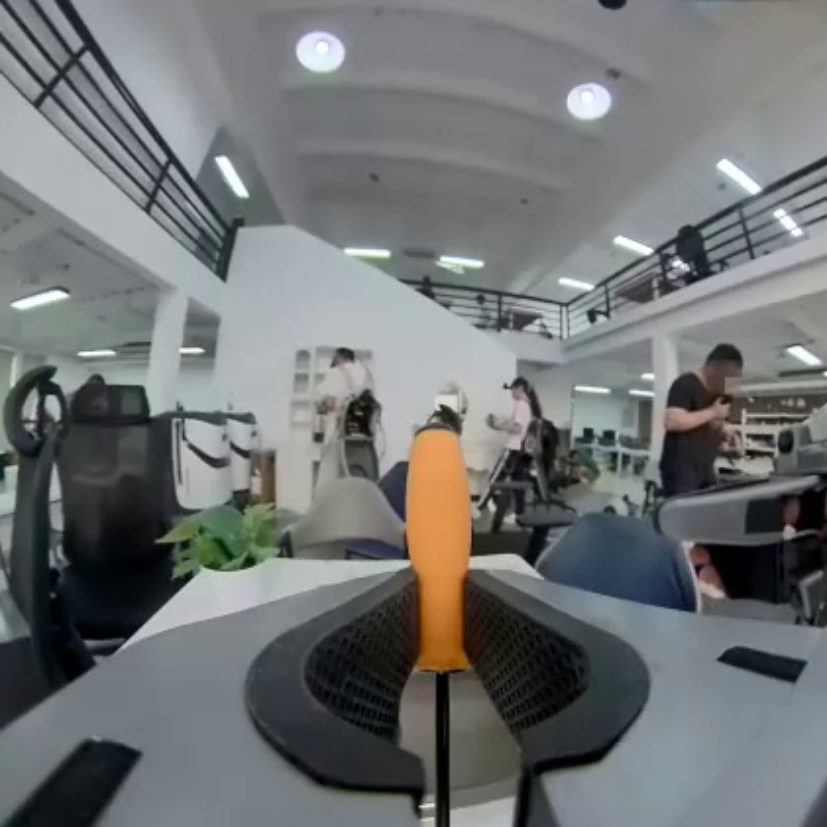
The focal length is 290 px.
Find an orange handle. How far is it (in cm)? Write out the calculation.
Pixel: (437, 503)
Edge pixels: (411, 550), (470, 550)
Size in the image = 470 - 411 = 59 px
Actual size ≈ 2.2 cm
Distance from the camera = focal length × actual size / size in the image = 290 × 2.2 / 59 = 10.8 cm
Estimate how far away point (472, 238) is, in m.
6.038
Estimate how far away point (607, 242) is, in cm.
521.7
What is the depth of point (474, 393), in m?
3.714
